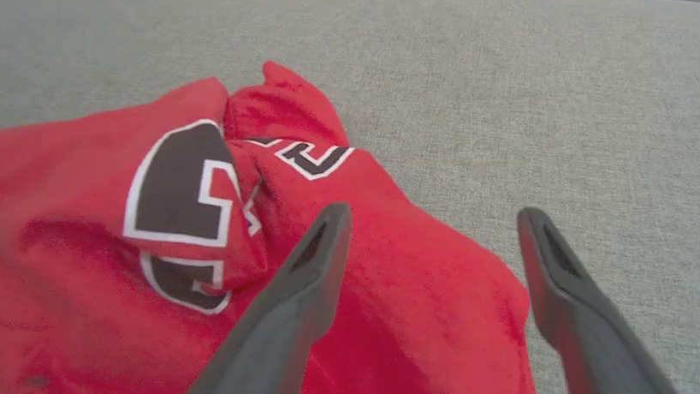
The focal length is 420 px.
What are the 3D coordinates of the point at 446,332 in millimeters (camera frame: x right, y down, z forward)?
(30, 42, 130)

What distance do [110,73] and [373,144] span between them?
7.79 inches

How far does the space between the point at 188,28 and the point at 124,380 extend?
0.883ft

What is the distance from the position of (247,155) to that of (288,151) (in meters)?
0.02

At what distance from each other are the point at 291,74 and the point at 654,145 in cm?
19.3

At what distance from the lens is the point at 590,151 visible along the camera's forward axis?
0.654 ft

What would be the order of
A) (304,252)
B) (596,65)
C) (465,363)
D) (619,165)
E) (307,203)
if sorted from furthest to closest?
1. (596,65)
2. (619,165)
3. (307,203)
4. (465,363)
5. (304,252)

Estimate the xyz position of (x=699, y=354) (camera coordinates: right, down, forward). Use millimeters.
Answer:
(128, 59, 137)

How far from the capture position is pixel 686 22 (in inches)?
10.31

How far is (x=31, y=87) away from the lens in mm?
309

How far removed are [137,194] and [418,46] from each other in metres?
0.20

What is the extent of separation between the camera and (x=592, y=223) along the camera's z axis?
175mm

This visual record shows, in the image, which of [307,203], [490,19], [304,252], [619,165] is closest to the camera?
[304,252]

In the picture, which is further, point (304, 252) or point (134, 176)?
point (134, 176)

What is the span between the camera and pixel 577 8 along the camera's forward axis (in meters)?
0.29

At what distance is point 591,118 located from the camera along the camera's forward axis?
21.3cm

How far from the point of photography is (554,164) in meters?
0.20

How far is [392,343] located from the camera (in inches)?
5.17

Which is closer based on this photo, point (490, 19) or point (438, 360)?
point (438, 360)

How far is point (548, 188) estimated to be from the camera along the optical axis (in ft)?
0.62

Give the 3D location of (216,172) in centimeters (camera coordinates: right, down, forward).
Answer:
(-4.4, -0.8, 15.1)

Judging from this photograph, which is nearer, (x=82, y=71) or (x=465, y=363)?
(x=465, y=363)

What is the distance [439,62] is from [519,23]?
0.08 m
